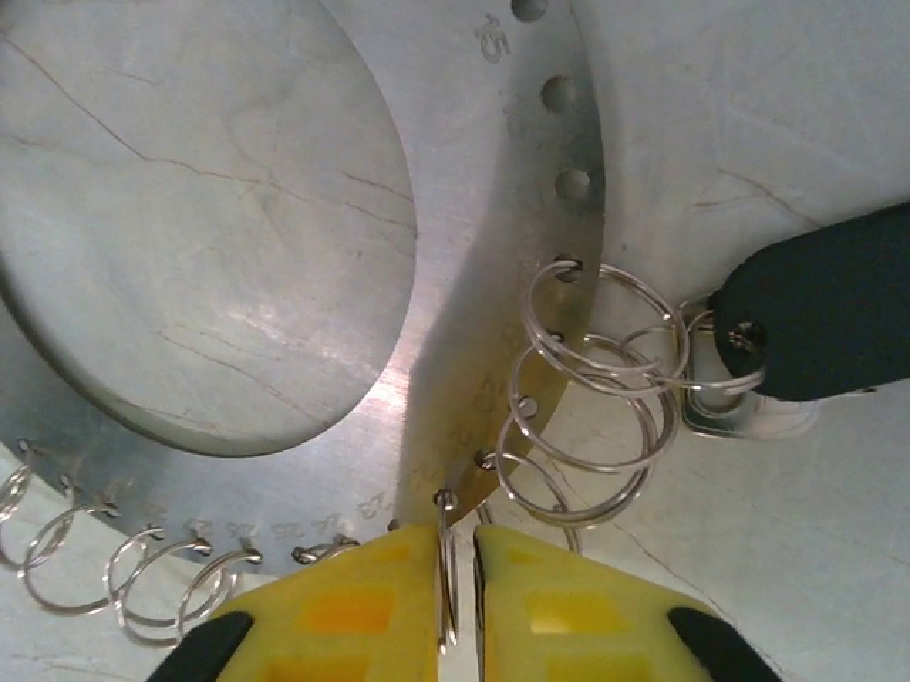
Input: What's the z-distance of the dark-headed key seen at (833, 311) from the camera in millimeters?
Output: about 72 mm
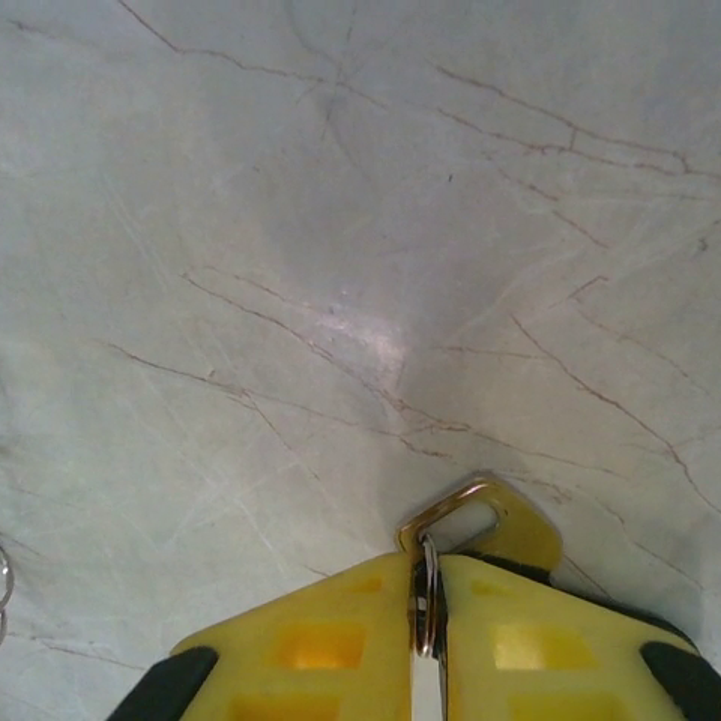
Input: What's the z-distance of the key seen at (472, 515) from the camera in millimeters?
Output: about 93 mm
